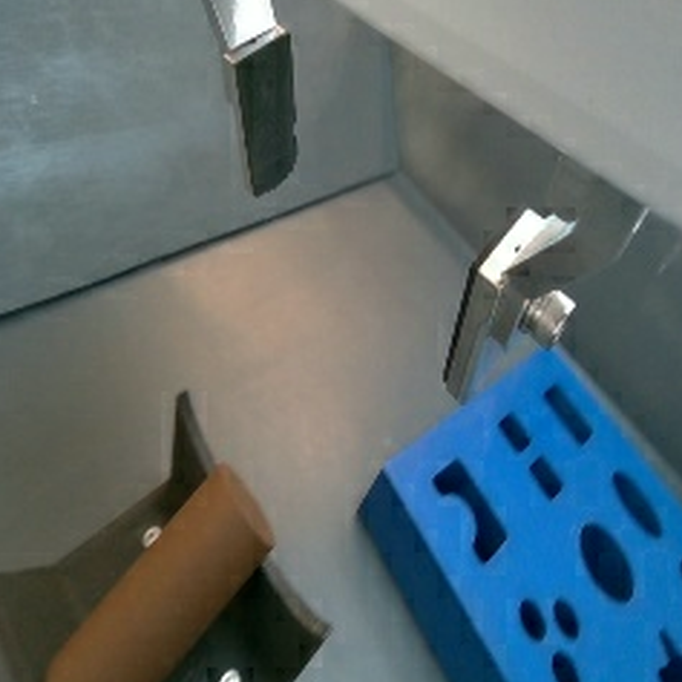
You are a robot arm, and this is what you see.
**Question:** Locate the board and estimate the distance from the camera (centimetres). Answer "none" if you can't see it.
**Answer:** (568,542), 31.1 centimeters

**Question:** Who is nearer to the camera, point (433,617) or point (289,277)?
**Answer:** Of point (433,617) and point (289,277), the camera is closer to point (433,617).

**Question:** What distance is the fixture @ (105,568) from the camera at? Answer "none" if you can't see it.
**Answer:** In camera coordinates, the fixture @ (105,568) has a depth of 24.7 centimeters.

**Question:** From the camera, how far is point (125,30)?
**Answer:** The distance from the camera to point (125,30) comes out to 35.8 centimeters.

